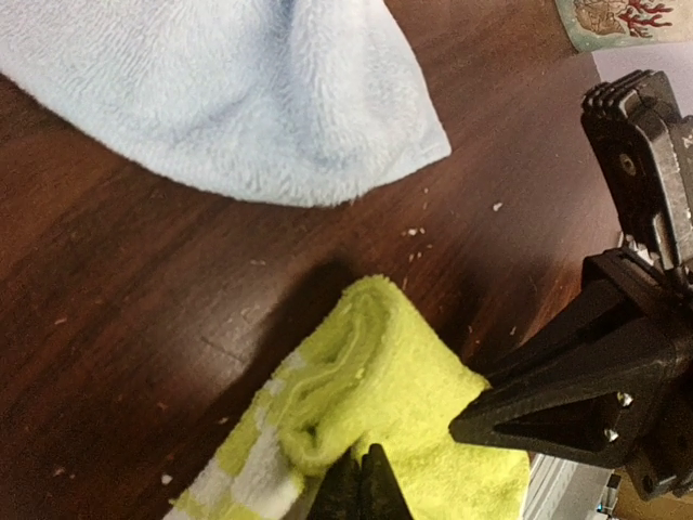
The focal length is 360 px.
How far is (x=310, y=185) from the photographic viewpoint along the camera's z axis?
8.0cm

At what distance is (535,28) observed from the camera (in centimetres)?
20.8

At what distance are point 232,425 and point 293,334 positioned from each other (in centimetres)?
3.0

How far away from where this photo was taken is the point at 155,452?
71 millimetres

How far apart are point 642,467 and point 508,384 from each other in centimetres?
7.1

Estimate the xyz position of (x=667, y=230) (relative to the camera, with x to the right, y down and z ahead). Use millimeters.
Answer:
(89, -12, 77)

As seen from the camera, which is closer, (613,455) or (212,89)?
(212,89)

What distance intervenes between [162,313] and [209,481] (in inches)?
1.72

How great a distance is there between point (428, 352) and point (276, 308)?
0.043m

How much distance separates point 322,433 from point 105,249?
0.208 ft

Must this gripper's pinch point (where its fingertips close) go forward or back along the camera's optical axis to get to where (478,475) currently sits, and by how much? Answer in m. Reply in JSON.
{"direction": "forward", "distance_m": 0.027}

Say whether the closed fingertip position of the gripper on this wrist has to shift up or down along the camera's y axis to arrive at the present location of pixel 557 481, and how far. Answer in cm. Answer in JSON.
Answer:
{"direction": "down", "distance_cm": 13.4}

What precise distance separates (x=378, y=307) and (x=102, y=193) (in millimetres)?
70

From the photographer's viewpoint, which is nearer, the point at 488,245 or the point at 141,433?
the point at 141,433

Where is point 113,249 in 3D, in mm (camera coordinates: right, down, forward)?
(-52, -5, 66)

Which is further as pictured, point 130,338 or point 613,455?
point 613,455

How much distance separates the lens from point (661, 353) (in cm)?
8.3

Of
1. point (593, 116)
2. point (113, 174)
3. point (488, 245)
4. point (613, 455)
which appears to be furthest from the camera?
point (488, 245)

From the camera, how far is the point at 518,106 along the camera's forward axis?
177mm

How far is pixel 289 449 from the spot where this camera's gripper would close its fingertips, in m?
0.026

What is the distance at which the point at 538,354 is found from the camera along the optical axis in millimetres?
116

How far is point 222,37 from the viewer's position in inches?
2.80

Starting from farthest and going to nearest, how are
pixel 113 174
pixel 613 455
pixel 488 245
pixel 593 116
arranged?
pixel 488 245 → pixel 613 455 → pixel 593 116 → pixel 113 174

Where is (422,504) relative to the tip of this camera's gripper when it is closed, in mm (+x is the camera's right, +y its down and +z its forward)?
(21, 25, 11)

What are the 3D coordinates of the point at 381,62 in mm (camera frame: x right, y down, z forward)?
(8, -64, 99)

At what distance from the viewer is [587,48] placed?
0.269 m

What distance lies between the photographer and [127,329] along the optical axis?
0.224 feet
